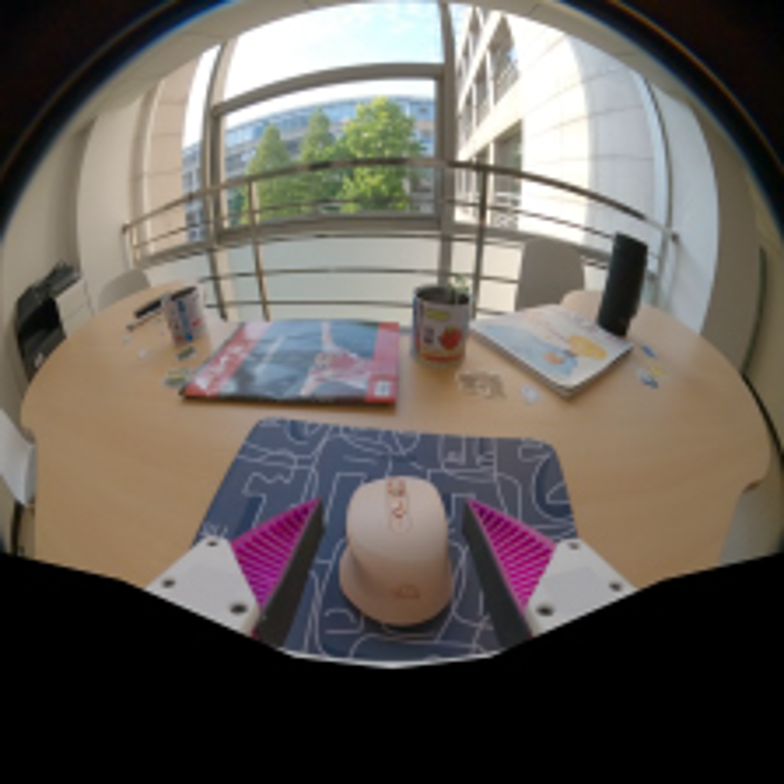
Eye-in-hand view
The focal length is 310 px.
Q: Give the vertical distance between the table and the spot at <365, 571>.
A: 39 millimetres
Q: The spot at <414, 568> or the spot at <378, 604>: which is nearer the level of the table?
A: the spot at <378, 604>
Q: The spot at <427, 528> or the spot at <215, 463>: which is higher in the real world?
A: the spot at <427, 528>
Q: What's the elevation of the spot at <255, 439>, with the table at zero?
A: 0 millimetres
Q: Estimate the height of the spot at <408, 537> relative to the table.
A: 52 millimetres
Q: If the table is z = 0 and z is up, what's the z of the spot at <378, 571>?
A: 44 millimetres
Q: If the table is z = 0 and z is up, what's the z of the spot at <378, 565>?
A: 46 millimetres
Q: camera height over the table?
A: 212 millimetres
